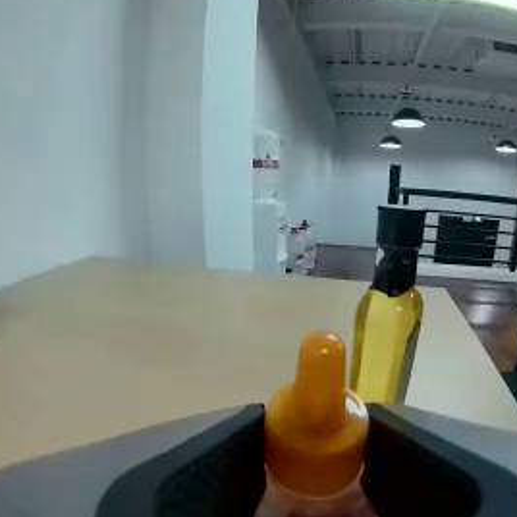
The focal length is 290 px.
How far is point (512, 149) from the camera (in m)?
3.995
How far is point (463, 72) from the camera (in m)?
3.476
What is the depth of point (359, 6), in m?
2.357
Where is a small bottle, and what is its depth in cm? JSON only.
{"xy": [386, 313], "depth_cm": 19.0}
